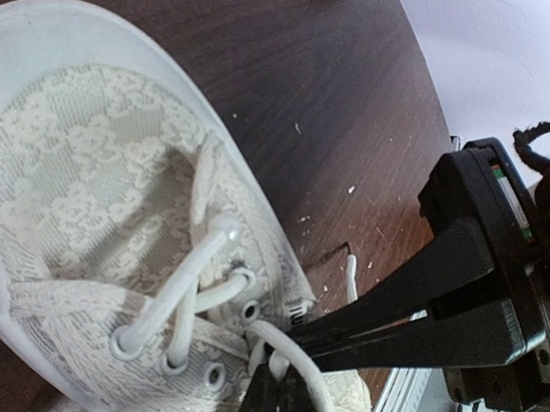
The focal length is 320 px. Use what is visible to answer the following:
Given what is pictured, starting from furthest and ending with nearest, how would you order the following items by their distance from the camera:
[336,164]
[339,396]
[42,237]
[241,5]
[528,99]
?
[528,99], [336,164], [241,5], [339,396], [42,237]

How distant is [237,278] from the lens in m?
0.089

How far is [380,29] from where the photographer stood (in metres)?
0.318

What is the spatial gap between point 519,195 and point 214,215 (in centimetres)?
10.1

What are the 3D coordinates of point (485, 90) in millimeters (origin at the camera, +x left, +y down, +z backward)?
(-378, -210, -464)

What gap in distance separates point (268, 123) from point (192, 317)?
0.124 metres

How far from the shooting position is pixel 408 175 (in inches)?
12.74

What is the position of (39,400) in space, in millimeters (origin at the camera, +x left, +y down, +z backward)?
(85, 69, -79)

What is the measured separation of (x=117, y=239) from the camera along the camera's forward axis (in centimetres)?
8.1

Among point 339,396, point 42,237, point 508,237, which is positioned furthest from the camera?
point 339,396

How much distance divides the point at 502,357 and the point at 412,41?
476mm

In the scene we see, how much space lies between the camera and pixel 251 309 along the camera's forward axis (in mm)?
99

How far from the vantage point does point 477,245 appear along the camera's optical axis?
8.1 centimetres

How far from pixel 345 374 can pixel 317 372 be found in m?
0.052

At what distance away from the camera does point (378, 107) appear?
0.931 ft

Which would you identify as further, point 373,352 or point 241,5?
point 241,5

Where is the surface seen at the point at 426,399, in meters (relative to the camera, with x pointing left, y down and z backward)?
(-0.214, 0.271, -0.359)

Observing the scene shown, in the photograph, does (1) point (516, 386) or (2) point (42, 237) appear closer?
(2) point (42, 237)

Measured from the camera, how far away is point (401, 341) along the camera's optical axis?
0.265 feet

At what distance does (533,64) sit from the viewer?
39.2cm

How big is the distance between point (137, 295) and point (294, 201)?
12.7 centimetres

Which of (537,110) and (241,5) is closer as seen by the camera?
(241,5)
